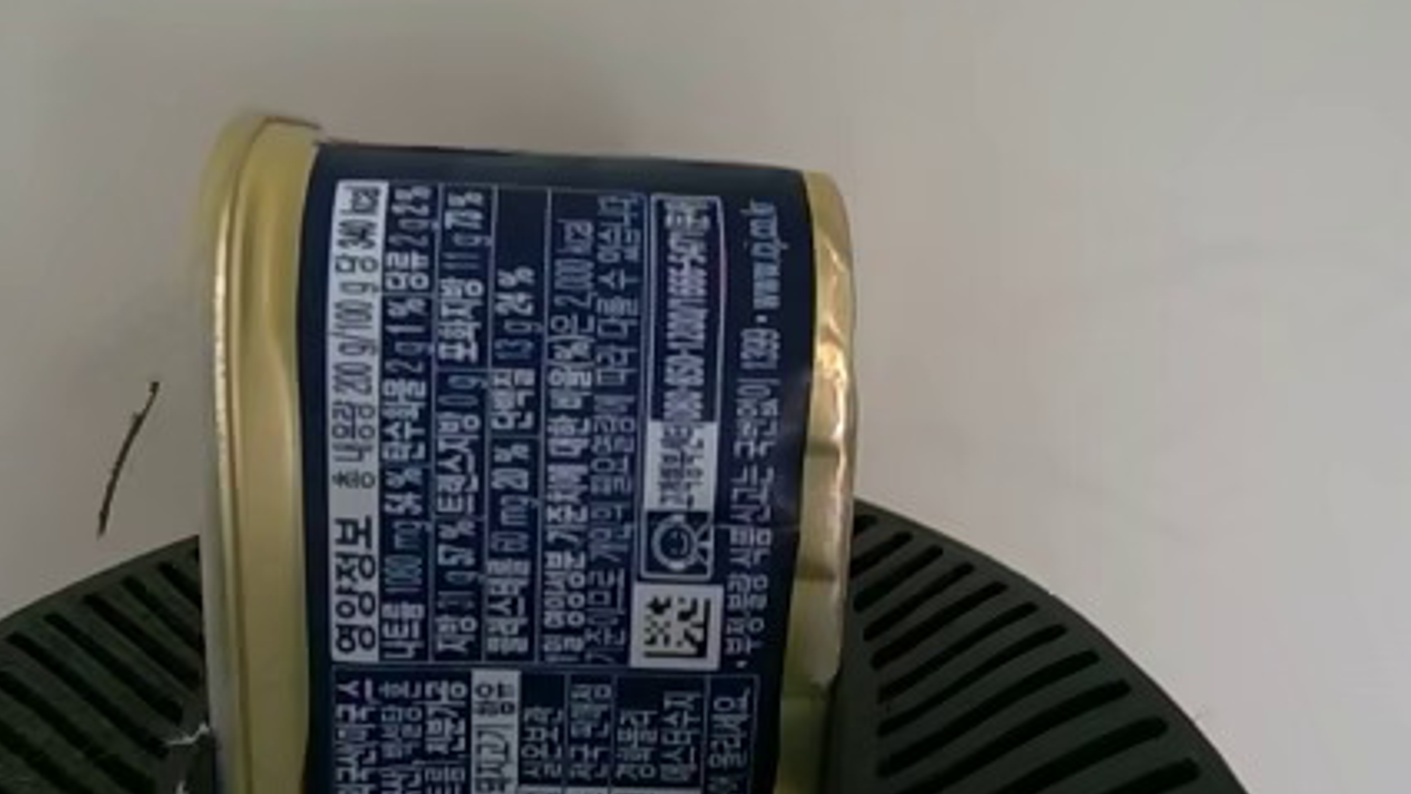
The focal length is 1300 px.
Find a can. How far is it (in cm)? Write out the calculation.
Position in the image: (559, 642)
Edges: (210, 646), (838, 646)
Size in the image = 838 − 210 = 628 px
Actual size ≈ 4.8 cm
Depth = focal length × actual size / size in the image = 1300 × 4.8 / 628 = 9.9 cm
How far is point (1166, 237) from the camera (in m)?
0.19
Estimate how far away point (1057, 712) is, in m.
0.10
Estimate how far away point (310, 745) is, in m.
0.10
